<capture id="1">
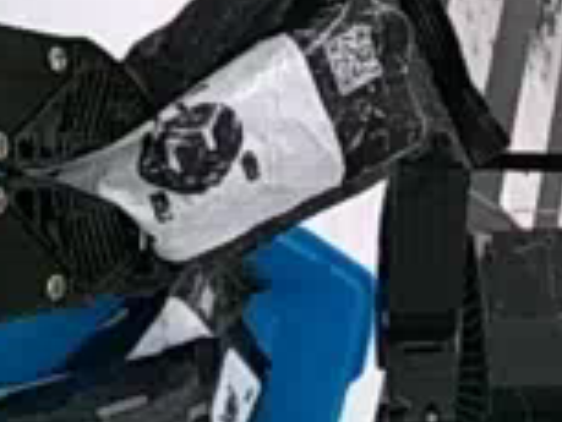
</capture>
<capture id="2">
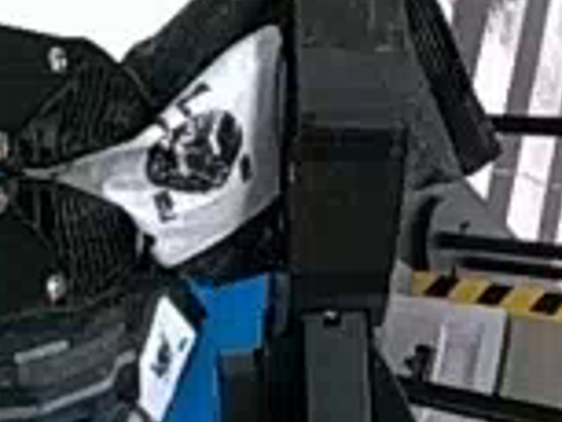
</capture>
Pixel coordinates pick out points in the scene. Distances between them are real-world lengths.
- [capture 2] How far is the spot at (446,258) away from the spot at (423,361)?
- about 574 millimeters
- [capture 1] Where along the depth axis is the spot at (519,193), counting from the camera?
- about 3211 millimeters
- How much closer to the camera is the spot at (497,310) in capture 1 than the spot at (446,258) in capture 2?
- 2801 millimeters
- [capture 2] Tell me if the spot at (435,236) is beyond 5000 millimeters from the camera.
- no
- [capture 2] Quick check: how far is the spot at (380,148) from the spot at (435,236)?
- about 2826 millimeters
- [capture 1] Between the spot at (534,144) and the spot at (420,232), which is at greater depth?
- the spot at (534,144)
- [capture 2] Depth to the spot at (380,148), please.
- about 157 millimeters
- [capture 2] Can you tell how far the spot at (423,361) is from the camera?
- about 2507 millimeters
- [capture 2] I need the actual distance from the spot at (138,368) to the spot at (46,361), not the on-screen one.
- about 106 millimeters
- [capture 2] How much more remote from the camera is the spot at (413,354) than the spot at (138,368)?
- about 2019 millimeters
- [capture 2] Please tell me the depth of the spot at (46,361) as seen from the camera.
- about 406 millimeters
